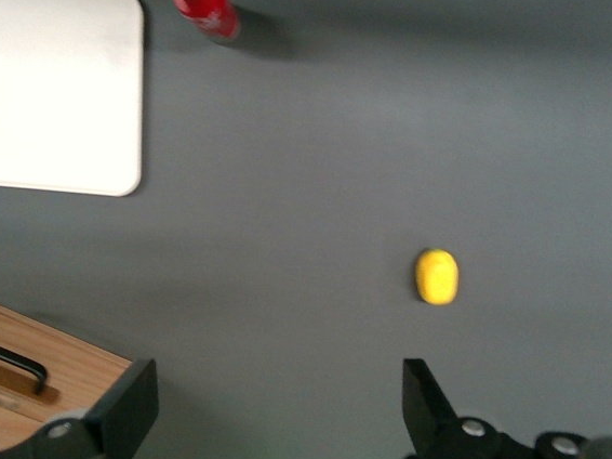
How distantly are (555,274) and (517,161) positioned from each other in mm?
188

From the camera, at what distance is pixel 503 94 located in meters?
0.574

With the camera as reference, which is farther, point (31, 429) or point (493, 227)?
point (493, 227)

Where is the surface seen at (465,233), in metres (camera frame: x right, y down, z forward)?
(0.234, 0.005, 0.615)

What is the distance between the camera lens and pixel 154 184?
57.5cm

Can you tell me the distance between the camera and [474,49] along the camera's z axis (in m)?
0.557

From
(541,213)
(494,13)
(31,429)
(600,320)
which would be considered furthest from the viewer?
(600,320)

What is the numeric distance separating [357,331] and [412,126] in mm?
314

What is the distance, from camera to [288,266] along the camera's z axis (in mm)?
612

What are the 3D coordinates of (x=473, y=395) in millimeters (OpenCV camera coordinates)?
(270, 269, 677)

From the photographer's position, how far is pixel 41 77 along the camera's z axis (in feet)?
1.755

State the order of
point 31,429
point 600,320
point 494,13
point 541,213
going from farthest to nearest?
point 600,320 > point 541,213 > point 494,13 > point 31,429

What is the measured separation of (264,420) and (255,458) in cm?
7.3

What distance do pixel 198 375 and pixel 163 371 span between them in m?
0.053

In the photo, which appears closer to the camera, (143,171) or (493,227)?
(143,171)

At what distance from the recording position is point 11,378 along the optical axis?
482 millimetres

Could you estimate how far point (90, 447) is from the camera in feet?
0.288

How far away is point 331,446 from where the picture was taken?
0.684 metres

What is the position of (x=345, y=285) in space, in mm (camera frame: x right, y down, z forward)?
(58, 83, 623)

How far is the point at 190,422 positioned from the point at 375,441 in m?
0.301

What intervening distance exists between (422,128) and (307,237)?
0.727 ft

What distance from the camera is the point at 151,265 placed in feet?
1.971

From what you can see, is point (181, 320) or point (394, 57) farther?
point (181, 320)
